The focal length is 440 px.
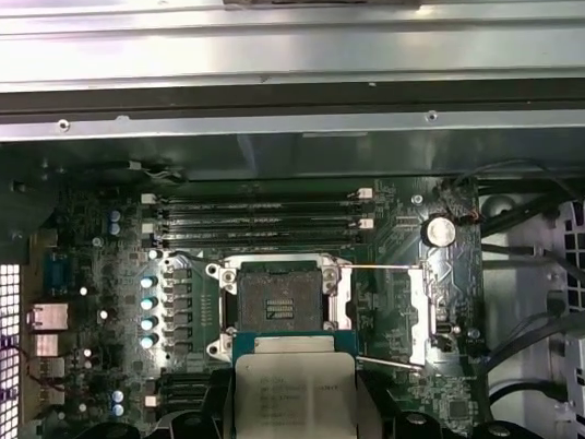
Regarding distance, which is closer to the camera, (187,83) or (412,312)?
(412,312)

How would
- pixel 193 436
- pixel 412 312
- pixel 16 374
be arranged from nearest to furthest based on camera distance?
pixel 193 436
pixel 16 374
pixel 412 312

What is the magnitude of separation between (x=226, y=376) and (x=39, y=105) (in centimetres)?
12.2

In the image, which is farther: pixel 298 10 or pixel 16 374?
pixel 298 10

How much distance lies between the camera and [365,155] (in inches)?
9.94

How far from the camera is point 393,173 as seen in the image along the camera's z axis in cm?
30.8

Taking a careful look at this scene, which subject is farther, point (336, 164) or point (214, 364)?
point (214, 364)

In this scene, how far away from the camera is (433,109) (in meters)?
0.164

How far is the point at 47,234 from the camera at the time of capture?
0.907 ft

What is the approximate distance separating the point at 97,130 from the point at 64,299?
0.168 meters

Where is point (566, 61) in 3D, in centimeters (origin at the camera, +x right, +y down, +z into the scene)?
(21.0, -12.1, 34.1)

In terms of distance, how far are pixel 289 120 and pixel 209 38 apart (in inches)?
8.43

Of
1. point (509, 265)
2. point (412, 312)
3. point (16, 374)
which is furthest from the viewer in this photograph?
point (509, 265)

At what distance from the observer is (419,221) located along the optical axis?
31.1cm

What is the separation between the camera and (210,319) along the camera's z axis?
0.300m

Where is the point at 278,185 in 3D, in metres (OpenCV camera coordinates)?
(-0.010, -0.024, 0.308)

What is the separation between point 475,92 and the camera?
164 mm

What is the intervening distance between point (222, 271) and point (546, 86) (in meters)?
0.214

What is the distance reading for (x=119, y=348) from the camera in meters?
0.297

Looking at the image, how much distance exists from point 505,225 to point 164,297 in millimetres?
251

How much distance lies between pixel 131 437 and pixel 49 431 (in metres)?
0.231

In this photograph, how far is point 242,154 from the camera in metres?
0.249

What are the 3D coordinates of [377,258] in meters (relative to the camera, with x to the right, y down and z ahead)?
(0.059, 0.027, 0.308)
